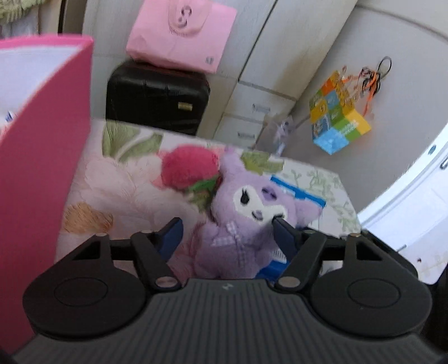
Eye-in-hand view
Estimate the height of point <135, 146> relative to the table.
Relative to the table, the height of point <135, 146> is 0.000 m.

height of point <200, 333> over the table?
Relative to the table, the height of point <200, 333> is 0.114 m.

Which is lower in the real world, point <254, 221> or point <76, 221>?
The one that's lower is point <76, 221>.

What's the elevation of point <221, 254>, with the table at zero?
Relative to the table, the height of point <221, 254> is 0.026 m.

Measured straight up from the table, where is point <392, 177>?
Point <392, 177> is 0.024 m above the table.

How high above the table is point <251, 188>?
Point <251, 188> is 0.050 m above the table.

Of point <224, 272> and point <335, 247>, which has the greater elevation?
The one that's higher is point <335, 247>.

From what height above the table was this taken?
The lens's height over the table is 0.167 m.

